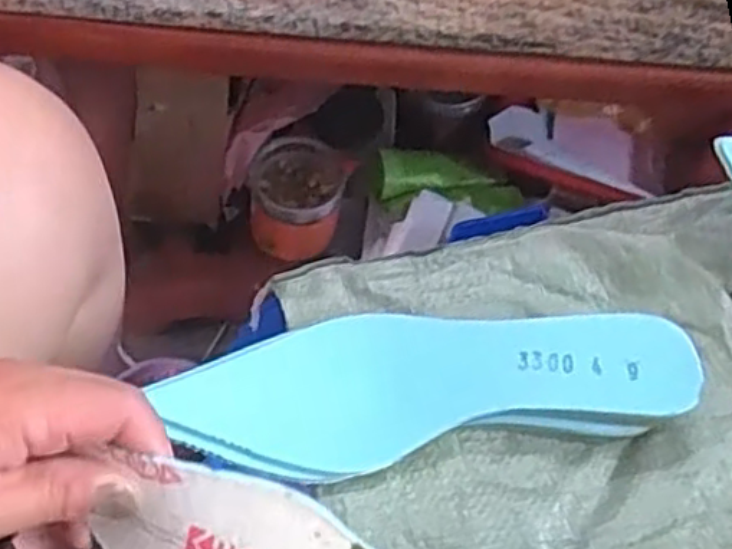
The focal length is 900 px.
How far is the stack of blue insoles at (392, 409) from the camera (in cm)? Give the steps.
Edge pixels: (165, 427), (694, 341)
True span ≈ 25.8 cm
Span in the image = √((694 − 165)² + (427 − 341)²) = 536 px
Distance = focal length × true span ÷ span in the image = 900 × 25.8 ÷ 536 = 43.3 cm
